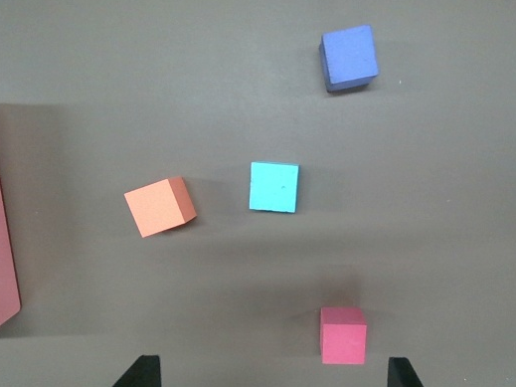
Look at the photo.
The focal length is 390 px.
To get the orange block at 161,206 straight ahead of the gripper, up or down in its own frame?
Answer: up
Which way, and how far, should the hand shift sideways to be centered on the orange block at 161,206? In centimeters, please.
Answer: left: 16.4
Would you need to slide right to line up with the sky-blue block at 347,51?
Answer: yes
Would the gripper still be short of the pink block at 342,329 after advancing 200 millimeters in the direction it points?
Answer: yes
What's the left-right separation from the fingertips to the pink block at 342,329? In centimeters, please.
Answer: right: 6.6
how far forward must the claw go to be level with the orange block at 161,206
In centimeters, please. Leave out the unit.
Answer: 32.3
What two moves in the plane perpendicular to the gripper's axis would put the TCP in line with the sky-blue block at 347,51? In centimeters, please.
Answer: right: 6.6, up: 23.6
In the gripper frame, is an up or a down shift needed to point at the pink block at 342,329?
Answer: down
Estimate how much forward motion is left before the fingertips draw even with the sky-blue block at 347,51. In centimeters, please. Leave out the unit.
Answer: 31.3
